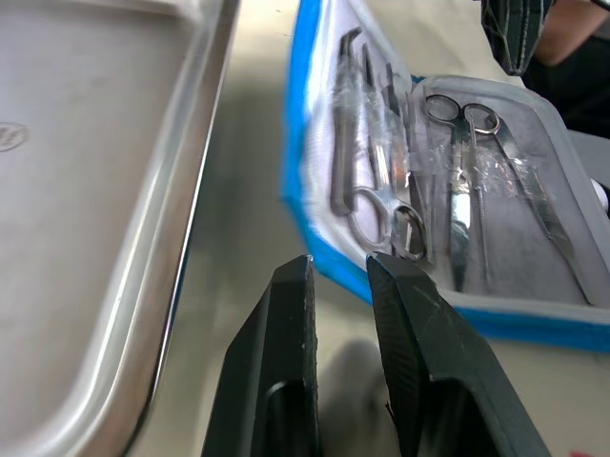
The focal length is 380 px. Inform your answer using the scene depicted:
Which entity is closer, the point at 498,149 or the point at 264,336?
the point at 264,336

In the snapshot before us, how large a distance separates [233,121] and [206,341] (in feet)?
0.39

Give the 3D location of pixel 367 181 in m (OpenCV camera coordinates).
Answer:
(0.023, -0.018, 0.142)

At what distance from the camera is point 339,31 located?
0.15 metres

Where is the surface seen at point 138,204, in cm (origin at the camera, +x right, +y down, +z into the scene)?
(-7.2, -1.0, 16.1)

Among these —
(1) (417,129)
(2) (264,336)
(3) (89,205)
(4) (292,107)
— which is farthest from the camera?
(1) (417,129)

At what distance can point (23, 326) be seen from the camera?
129 millimetres

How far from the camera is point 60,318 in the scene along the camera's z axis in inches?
5.15

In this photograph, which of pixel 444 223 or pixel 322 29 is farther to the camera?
pixel 444 223

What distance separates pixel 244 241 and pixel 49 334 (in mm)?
76

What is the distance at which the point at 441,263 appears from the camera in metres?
0.16

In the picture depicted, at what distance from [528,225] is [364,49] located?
0.381 feet

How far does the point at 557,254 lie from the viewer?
176 millimetres

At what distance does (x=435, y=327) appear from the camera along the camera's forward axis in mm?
66

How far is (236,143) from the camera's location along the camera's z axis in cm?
19.1

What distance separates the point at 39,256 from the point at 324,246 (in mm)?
114

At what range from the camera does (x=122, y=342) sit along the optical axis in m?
0.12

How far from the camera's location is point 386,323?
81mm

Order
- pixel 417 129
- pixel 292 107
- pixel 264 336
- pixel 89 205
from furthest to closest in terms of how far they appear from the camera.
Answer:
pixel 417 129, pixel 89 205, pixel 292 107, pixel 264 336

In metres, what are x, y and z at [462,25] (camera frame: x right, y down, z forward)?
(0.137, -0.177, 0.324)

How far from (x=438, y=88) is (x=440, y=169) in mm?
81

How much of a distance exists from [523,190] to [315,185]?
138 millimetres

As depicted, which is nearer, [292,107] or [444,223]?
[292,107]
